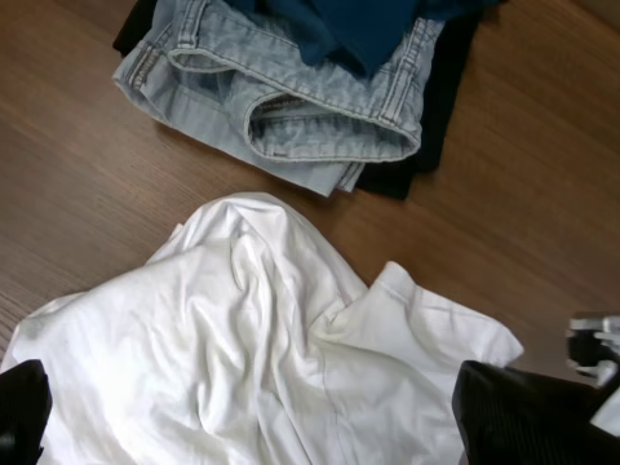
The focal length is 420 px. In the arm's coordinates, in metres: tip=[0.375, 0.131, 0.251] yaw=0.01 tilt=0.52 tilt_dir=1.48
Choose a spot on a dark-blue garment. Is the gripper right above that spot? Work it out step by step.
Dark-blue garment: at (348, 31)
Spot straight below the gripper: (236, 296)
Offset right in the image ≈ 0.070 m
Offset up in the image ≈ 0.177 m
Image right, in the arm's axes = (cos(yaw), sin(yaw)) = (cos(0.01), sin(0.01)) = (1.000, 0.010)
Image up, in the arm's axes = (-sin(yaw), cos(yaw)) = (-0.010, 1.000)
Move = offset right * image right + offset up * image up = 0.070 * (1.000, 0.010) + 0.177 * (-0.010, 1.000) = (0.068, 0.178) m
Target = tip + move = (0.375, 0.131) + (0.068, 0.178) = (0.443, 0.309) m
Distance to move = sqrt(0.068^2 + 0.178^2) = 0.191 m
Lined up (within 0.02 m)? 0.191 >= 0.02, so no
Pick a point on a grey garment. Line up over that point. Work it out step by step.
Grey garment: at (212, 75)
Spot straight below the gripper: (236, 296)
Offset right in the image ≈ -0.020 m
Offset up in the image ≈ 0.165 m
Image right, in the arm's axes = (cos(yaw), sin(yaw)) = (cos(0.01), sin(0.01)) = (1.000, 0.010)
Image up, in the arm's axes = (-sin(yaw), cos(yaw)) = (-0.010, 1.000)
Move = offset right * image right + offset up * image up = -0.020 * (1.000, 0.010) + 0.165 * (-0.010, 1.000) = (-0.022, 0.165) m
Target = tip + move = (0.375, 0.131) + (-0.022, 0.165) = (0.353, 0.296) m
Distance to move = sqrt((-0.022)^2 + 0.165^2) = 0.166 m
Lined up already (within 0.02 m)? 0.166 >= 0.02, so no
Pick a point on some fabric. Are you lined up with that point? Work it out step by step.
Fabric: at (233, 357)
Spot straight below the gripper: (236, 296)
Offset right in the image ≈ -0.001 m
Offset up in the image ≈ -0.045 m
Image right, in the arm's axes = (cos(yaw), sin(yaw)) = (cos(0.01), sin(0.01)) = (1.000, 0.010)
Image up, in the arm's axes = (-sin(yaw), cos(yaw)) = (-0.010, 1.000)
Move = offset right * image right + offset up * image up = -0.001 * (1.000, 0.010) + (-0.045) * (-0.010, 1.000) = (-0.001, -0.045) m
Target = tip + move = (0.375, 0.131) + (-0.001, -0.045) = (0.374, 0.086) m
Distance to move = sqrt((-0.001)^2 + (-0.045)^2) = 0.045 m
Lined up (within 0.02 m)? 0.045 >= 0.02, so no
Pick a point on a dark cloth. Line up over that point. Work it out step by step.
Dark cloth: at (385, 178)
Spot straight below the gripper: (236, 296)
Offset right in the image ≈ 0.125 m
Offset up in the image ≈ 0.096 m
Image right, in the arm's axes = (cos(yaw), sin(yaw)) = (cos(0.01), sin(0.01)) = (1.000, 0.010)
Image up, in the arm's axes = (-sin(yaw), cos(yaw)) = (-0.010, 1.000)
Move = offset right * image right + offset up * image up = 0.125 * (1.000, 0.010) + 0.096 * (-0.010, 1.000) = (0.124, 0.097) m
Target = tip + move = (0.375, 0.131) + (0.124, 0.097) = (0.499, 0.228) m
Distance to move = sqrt(0.124^2 + 0.097^2) = 0.157 m
Lined up already (within 0.02 m)? 0.157 >= 0.02, so no
